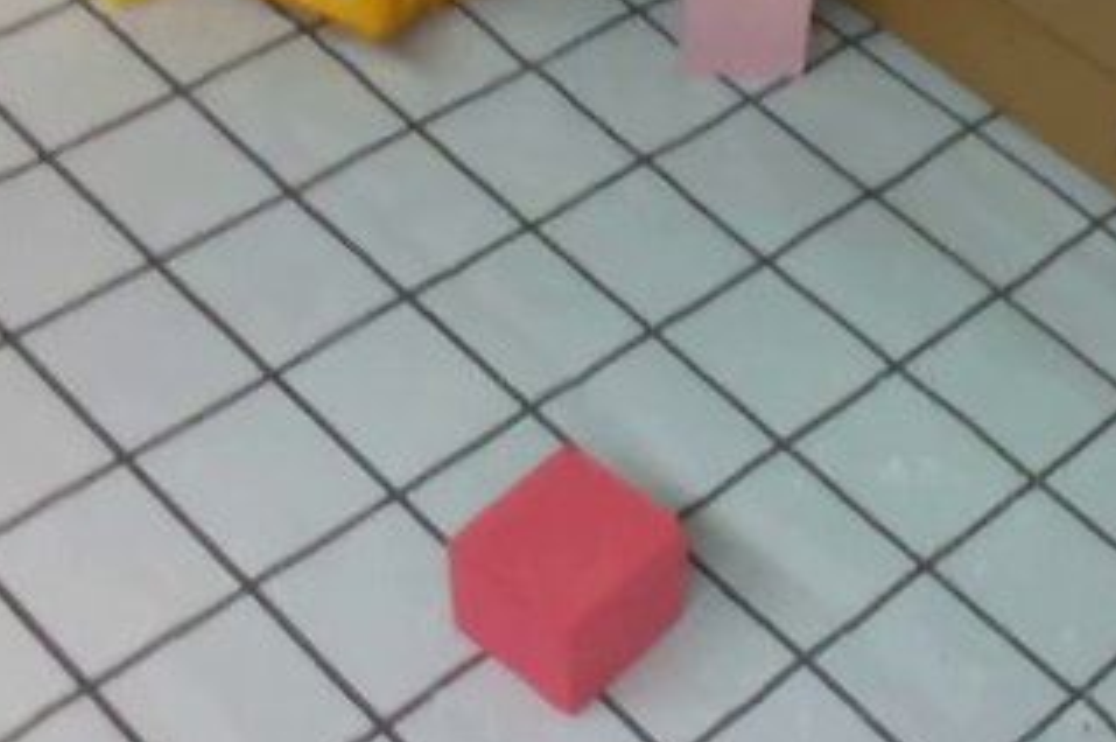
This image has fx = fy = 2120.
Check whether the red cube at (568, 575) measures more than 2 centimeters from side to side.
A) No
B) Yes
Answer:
B
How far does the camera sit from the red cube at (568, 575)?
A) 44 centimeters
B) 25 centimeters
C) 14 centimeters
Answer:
A
